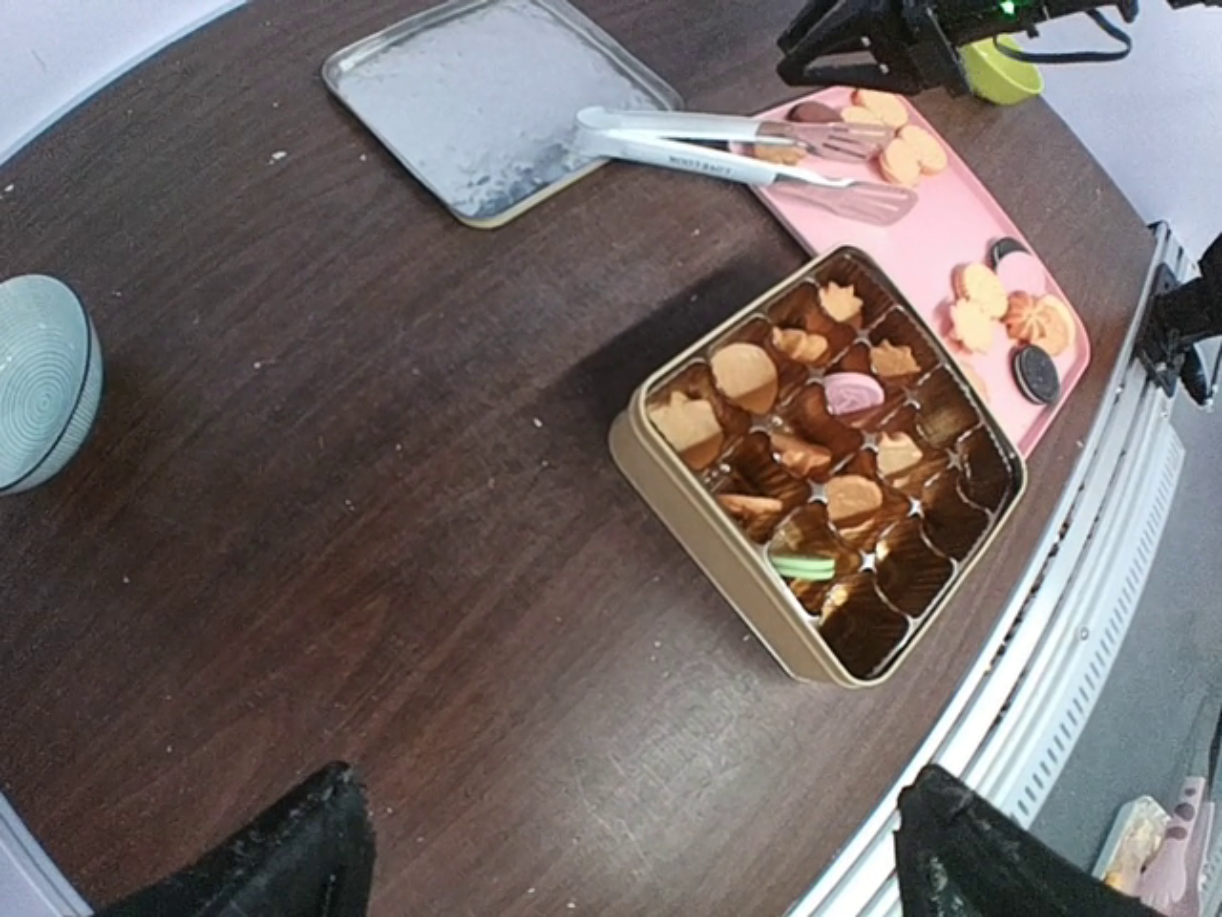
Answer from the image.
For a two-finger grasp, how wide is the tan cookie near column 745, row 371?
Around 3.7 centimetres
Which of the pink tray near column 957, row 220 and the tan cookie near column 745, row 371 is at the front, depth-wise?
The tan cookie
